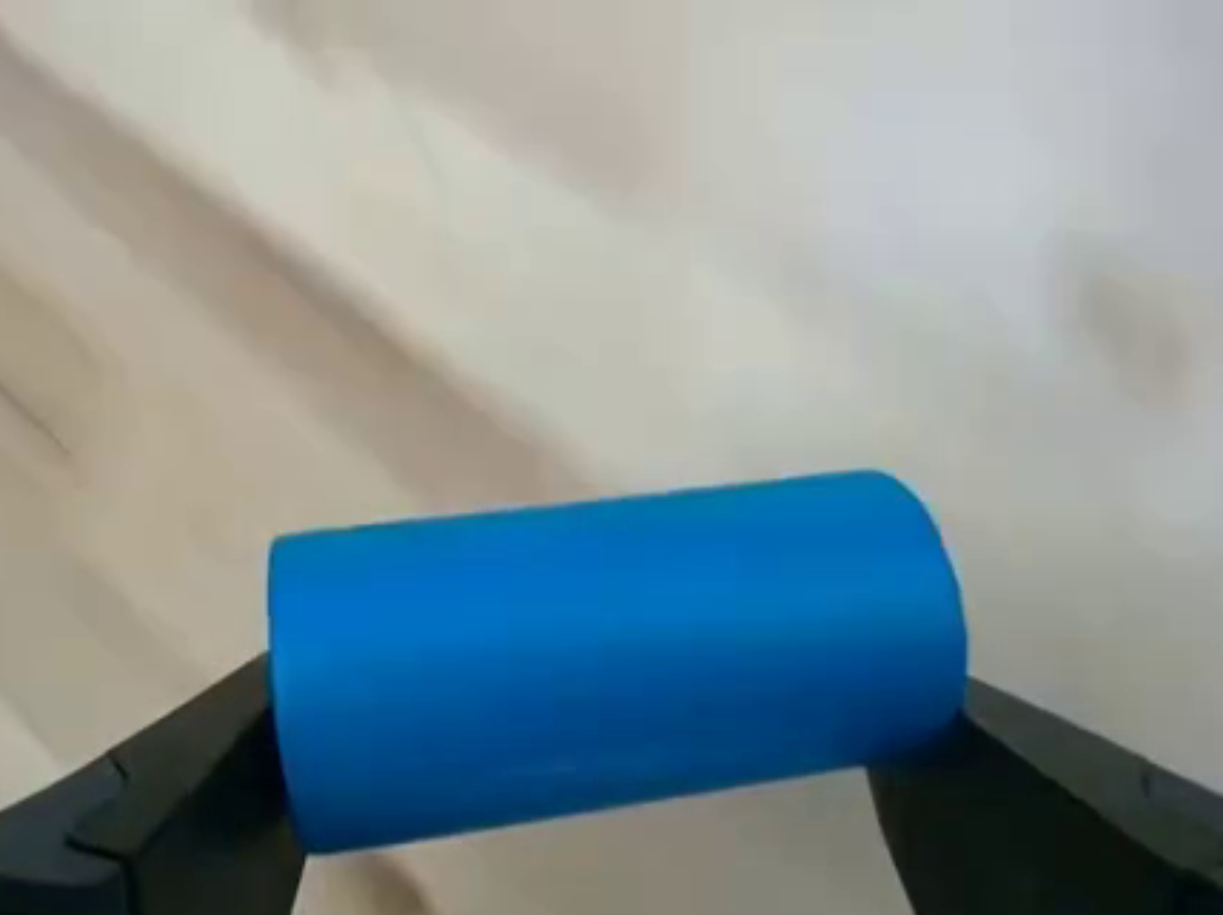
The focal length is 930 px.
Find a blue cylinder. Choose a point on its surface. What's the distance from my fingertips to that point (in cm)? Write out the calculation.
Where the fingertips would meet: pixel (603, 679), depth ≈ 10.9 cm
Blue cylinder: pixel (580, 657), depth ≈ 8.1 cm
Ahead = object depth − fingertip depth = 8.1 − 10.9 = -2.8 cm
Right of the fingertips ≈ -0.5 cm
Down from the fingertips ≈ -0.7 cm
Total distance = √(ahead² + right² + down²) = √((-2.8)² + (-0.5)² + (-0.7)²) = 2.9 cm
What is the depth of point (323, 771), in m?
0.08
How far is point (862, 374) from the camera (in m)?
0.16
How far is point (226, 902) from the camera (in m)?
0.07
